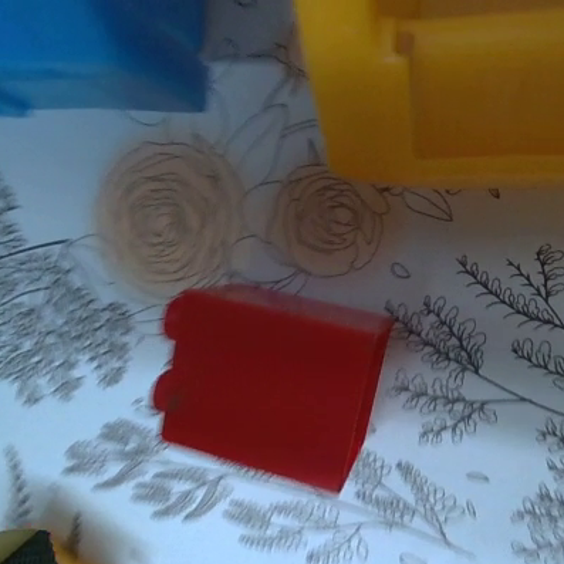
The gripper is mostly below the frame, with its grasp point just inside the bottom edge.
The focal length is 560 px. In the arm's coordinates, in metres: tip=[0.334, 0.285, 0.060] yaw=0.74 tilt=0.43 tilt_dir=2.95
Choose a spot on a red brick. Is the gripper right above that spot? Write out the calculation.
Red brick: at (269, 385)
Going straight down, the gripper lands at: (360, 469)
Offset right in the image ≈ -0.011 m
Offset up in the image ≈ 0.026 m
Image right, in the arm's axes = (cos(yaw), sin(yaw)) = (cos(0.74), sin(0.74)) = (0.738, 0.674)
Image up, in the arm's axes = (-sin(yaw), cos(yaw)) = (-0.674, 0.738)
Move = offset right * image right + offset up * image up = -0.011 * (0.738, 0.674) + 0.026 * (-0.674, 0.738) = (-0.026, 0.012) m
Target = tip + move = (0.334, 0.285) + (-0.026, 0.012) = (0.308, 0.297) m
Length of the move = sqrt((-0.026)^2 + 0.012^2) = 0.029 m
Lined up (within 0.02 m)? 0.029 >= 0.02, so no
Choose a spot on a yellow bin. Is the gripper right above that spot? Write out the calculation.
Yellow bin: at (532, 85)
Going straight down, the gripper lands at: (360, 469)
Offset right in the image ≈ 0.033 m
Offset up in the image ≈ 0.072 m
Image right, in the arm's axes = (cos(yaw), sin(yaw)) = (cos(0.74), sin(0.74)) = (0.738, 0.674)
Image up, in the arm's axes = (-sin(yaw), cos(yaw)) = (-0.674, 0.738)
Move = offset right * image right + offset up * image up = 0.033 * (0.738, 0.674) + 0.072 * (-0.674, 0.738) = (-0.024, 0.075) m
Target = tip + move = (0.334, 0.285) + (-0.024, 0.075) = (0.310, 0.360) m
Length of the move = sqrt((-0.024)^2 + 0.075^2) = 0.079 m
Lined up (within 0.02 m)? 0.079 >= 0.02, so no
